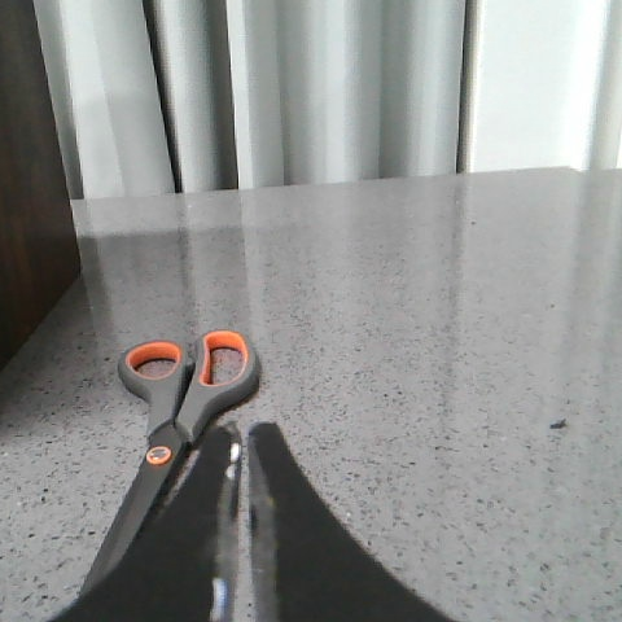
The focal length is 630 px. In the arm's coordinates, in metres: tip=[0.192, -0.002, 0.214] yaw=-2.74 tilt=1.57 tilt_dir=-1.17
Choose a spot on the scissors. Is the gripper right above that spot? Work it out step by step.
Scissors: pixel (184, 395)
Spot straight below the gripper: below the image
Gap right in the image ≈ -0.039 m
Gap up in the image ≈ 0.190 m
Image right, in the arm's axes = (cos(yaw), sin(yaw)) = (cos(-2.74), sin(-2.74)) = (-0.920, -0.391)
Image up, in the arm's axes = (-sin(yaw), cos(yaw)) = (0.391, -0.920)
Move = gap right * image right + gap up * image up = -0.039 * (-0.920, -0.391) + 0.190 * (0.391, -0.920) = (0.110, -0.160) m
New position = tip + move = (0.192, -0.002) + (0.110, -0.160) = (0.302, -0.162) m
Length of the move = sqrt(0.110^2 + (-0.160)^2) = 0.194 m
Lined up (within 0.02 m)? 0.194 >= 0.02, so no
